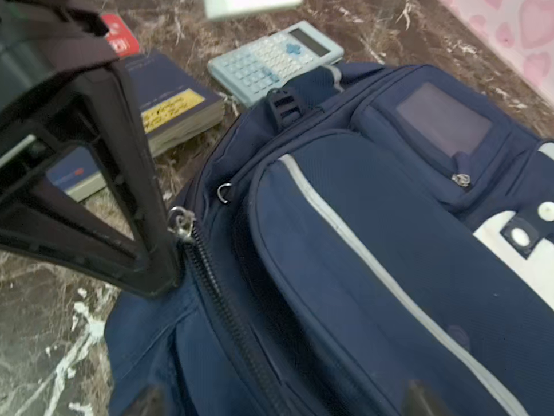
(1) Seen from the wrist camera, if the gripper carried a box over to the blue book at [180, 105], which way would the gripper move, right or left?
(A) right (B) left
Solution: (B)
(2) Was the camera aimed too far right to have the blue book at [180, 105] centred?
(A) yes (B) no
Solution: (A)
